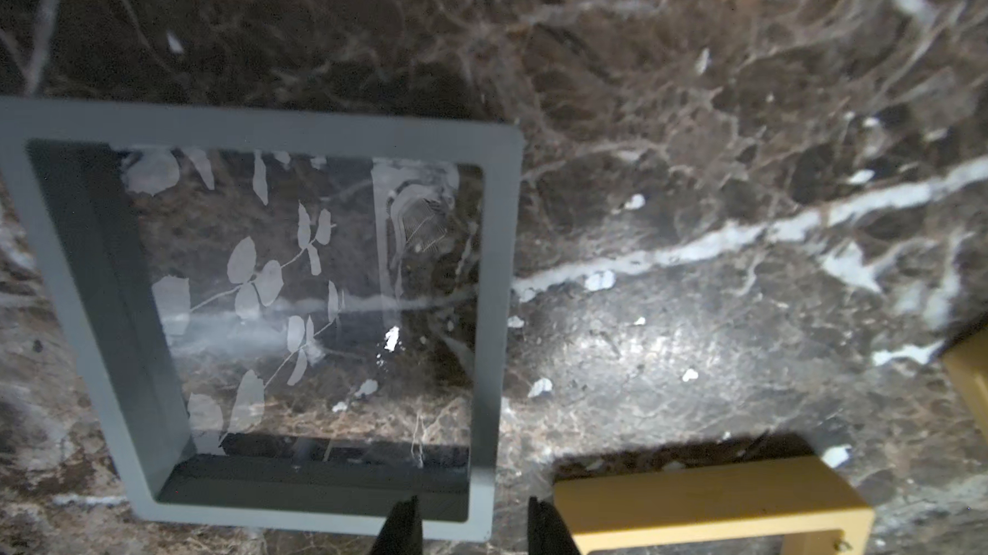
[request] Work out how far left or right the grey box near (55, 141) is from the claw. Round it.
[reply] In the left-right direction, the grey box is displaced from the claw by 0.09 m left.
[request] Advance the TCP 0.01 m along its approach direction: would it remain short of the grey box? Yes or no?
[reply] Yes
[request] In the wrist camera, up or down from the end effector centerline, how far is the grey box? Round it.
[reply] From the hand camera's perspective, the grey box is offset from the gripper centerline by 0.08 m up.
